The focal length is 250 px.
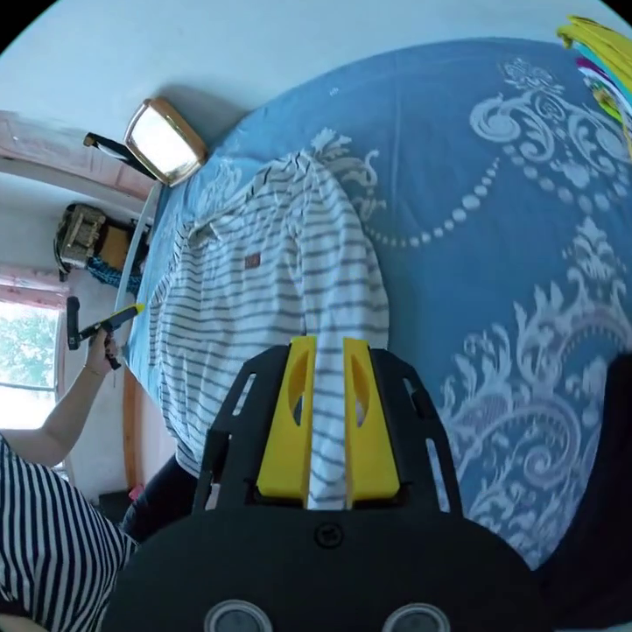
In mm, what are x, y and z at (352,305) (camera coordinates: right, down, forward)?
(41, -13, 278)

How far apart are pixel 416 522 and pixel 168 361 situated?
724 millimetres

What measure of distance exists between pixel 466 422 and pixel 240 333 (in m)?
0.380

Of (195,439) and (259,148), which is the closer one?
(195,439)

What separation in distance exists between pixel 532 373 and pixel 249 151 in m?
0.784

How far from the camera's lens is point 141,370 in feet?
2.671

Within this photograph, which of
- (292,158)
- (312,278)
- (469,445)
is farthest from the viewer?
(292,158)

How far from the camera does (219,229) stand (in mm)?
578

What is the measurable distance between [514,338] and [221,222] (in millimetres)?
635

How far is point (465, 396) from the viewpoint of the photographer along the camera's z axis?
0.677 feet

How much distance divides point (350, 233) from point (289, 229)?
0.146 m

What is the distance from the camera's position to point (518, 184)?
20.7 cm

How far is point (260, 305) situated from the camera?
0.418 m

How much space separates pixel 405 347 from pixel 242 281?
33.7 centimetres

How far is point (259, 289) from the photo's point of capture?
1.413ft

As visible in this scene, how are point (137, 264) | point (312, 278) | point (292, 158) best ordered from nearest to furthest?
point (312, 278), point (292, 158), point (137, 264)

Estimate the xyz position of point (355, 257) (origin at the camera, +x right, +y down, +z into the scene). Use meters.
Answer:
(0.048, -0.071, 0.293)

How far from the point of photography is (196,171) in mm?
875

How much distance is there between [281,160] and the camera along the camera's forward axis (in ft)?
1.501

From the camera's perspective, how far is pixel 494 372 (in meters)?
0.194

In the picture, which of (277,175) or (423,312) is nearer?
(423,312)

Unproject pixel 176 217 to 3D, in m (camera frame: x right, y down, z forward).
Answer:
(-0.567, -0.413, 0.881)
